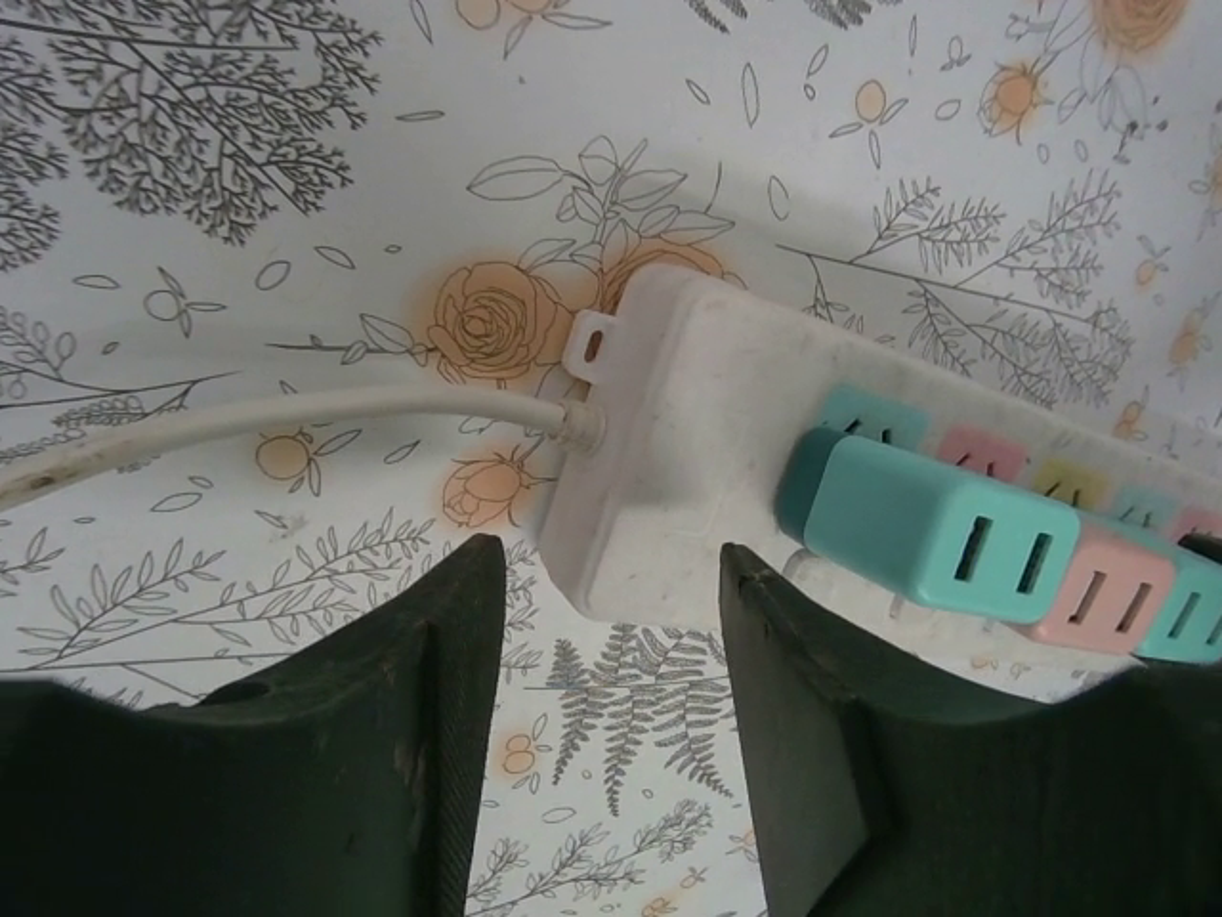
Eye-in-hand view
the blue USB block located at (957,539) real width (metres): 0.026
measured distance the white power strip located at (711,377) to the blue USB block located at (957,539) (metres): 0.057
